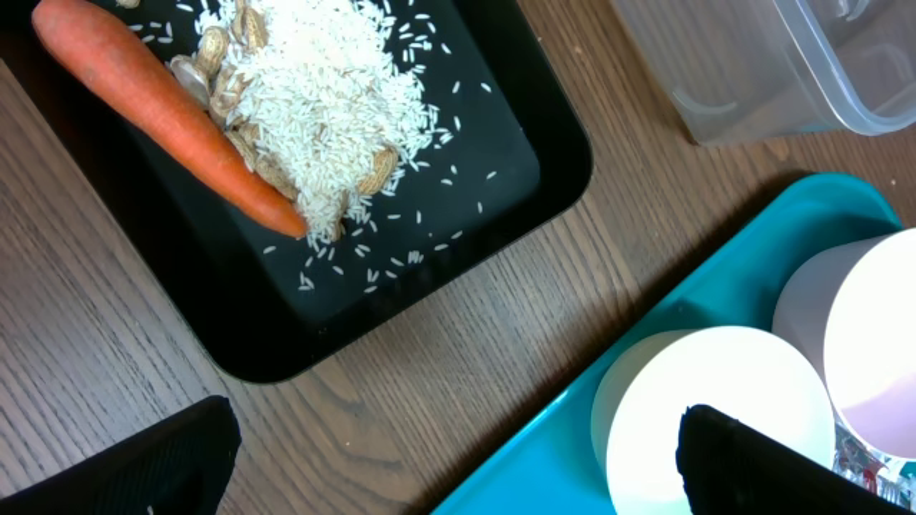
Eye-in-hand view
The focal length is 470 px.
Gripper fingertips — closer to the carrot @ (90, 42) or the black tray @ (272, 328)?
black tray
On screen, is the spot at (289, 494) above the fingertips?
no
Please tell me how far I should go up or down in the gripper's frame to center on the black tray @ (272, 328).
5.8 cm down
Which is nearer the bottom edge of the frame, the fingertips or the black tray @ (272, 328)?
the fingertips
